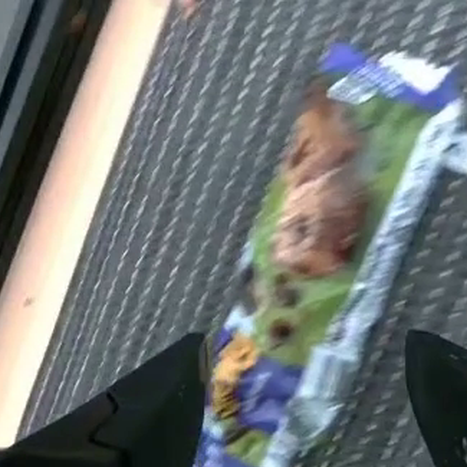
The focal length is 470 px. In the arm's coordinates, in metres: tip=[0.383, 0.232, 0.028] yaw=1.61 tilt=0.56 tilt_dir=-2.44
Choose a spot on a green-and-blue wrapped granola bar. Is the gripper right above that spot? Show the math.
Green-and-blue wrapped granola bar: at (328, 266)
Going straight down, the gripper lands at: (317, 340)
Gap right in the picture ≈ 0.004 m
Gap up in the picture ≈ 0.019 m
Picture right, in the arm's axes = (cos(yaw), sin(yaw)) = (cos(1.61), sin(1.61)) = (-0.039, 0.999)
Picture up, in the arm's axes = (-sin(yaw), cos(yaw)) = (-0.999, -0.039)
Move = gap right × picture right + gap up × picture up = 0.004 × (-0.039, 0.999) + 0.019 × (-0.999, -0.039) = (-0.019, 0.003) m
Goal = tip + move = (0.383, 0.232) + (-0.019, 0.003) = (0.364, 0.235) m
Distance to move = √((-0.019)² + 0.003²) = 0.019 m
Lined up (within 0.02 m)? 0.019 < 0.02, so yes
